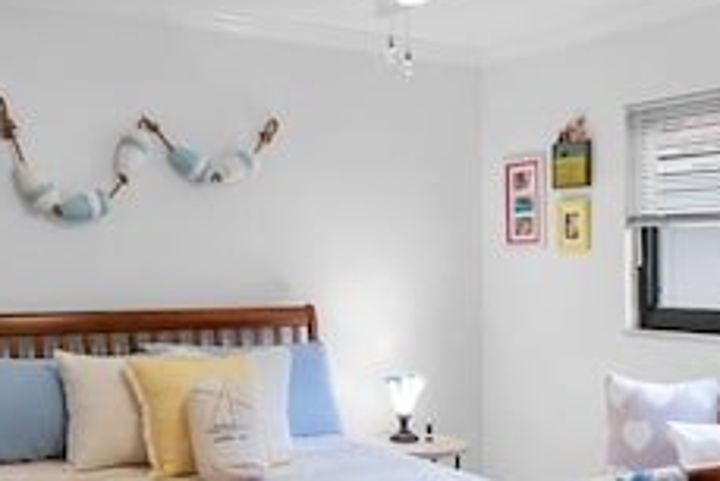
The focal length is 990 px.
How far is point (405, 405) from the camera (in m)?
4.352
